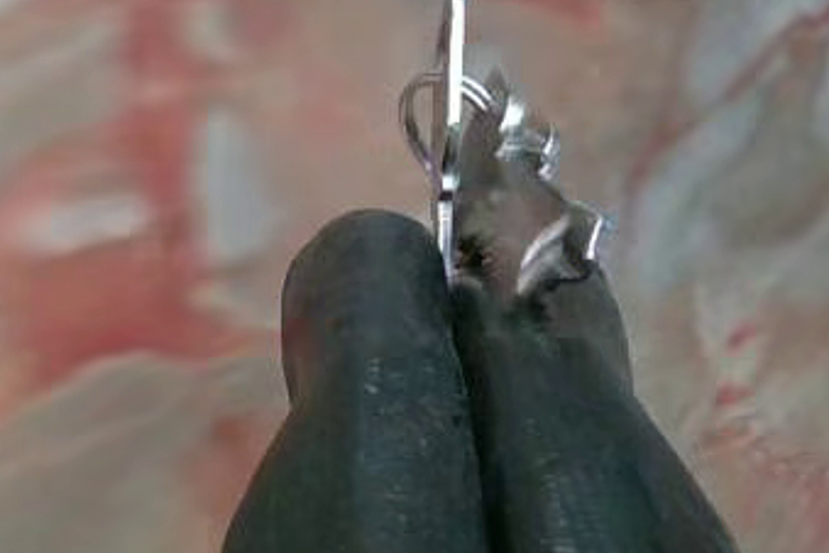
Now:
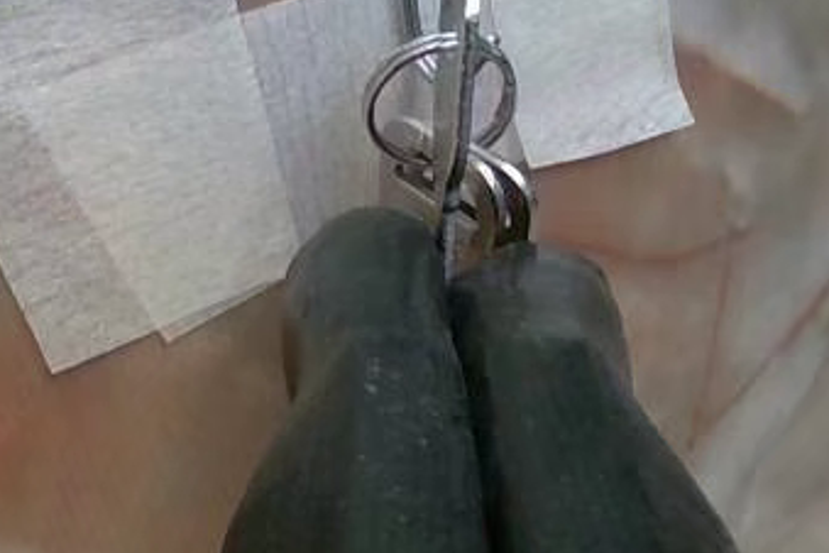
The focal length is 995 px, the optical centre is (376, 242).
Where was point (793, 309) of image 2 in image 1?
[737, 66]
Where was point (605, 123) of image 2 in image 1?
out of view
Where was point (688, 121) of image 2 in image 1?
out of view
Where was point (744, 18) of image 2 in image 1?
out of view
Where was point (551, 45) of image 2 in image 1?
out of view
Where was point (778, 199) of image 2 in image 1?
out of view
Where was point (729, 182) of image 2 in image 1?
out of view
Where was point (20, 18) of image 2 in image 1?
out of view
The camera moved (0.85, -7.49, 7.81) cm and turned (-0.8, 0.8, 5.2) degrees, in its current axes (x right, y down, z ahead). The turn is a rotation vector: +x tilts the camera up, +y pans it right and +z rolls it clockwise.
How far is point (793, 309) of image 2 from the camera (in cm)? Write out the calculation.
Match in image 1: (737, 66)
Lens distortion: small
Without the rotation = (737, 66) rotated by (0.8, -0.8, -5.2) degrees = (704, 21)
Shift in y = 21 − 309 = -288 px
Pixels from centre = 21 − 242 = -221 px
Depth = (focal length × move down − pixels from centre × move ahead) ÷ shift = (995 × (-7.49) − (-221) × 7.81) ÷ (-288) = (-7452.55 − (-1726.01)) ÷ (-288) = -5726.54 ÷ (-288) = 19.9 cm
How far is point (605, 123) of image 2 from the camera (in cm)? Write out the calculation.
Match in image 1: out of view, so can't triangulate
Estimated depth ≈ 14.7 cm
